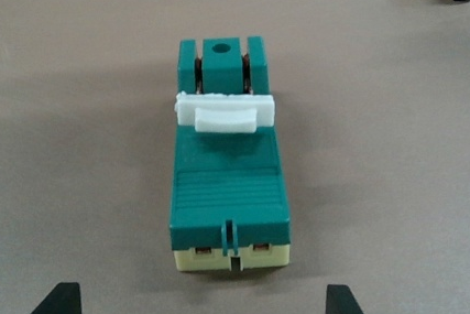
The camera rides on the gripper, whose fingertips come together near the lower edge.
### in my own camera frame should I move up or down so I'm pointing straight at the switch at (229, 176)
Up.

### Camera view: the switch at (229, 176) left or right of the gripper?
Right.

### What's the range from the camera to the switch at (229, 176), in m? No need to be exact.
Roughly 0.16 m.

